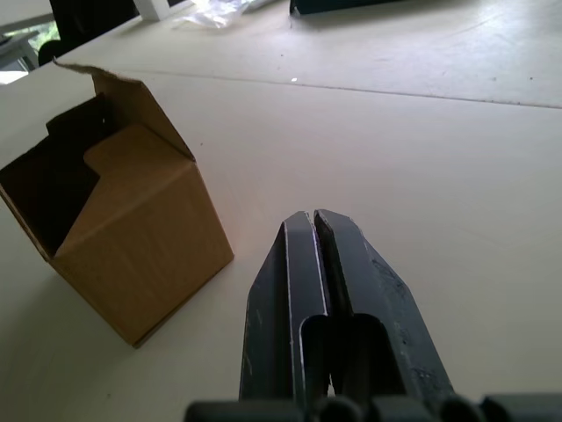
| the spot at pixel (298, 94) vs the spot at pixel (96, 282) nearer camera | the spot at pixel (96, 282) |
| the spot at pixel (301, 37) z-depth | 40.6 centimeters |
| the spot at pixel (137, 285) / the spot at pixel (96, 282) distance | 1.7 centimeters |
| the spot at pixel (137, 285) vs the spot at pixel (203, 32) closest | the spot at pixel (137, 285) |
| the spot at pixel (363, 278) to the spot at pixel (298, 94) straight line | 25.7 centimeters |
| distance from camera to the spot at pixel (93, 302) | 13.1 centimeters |
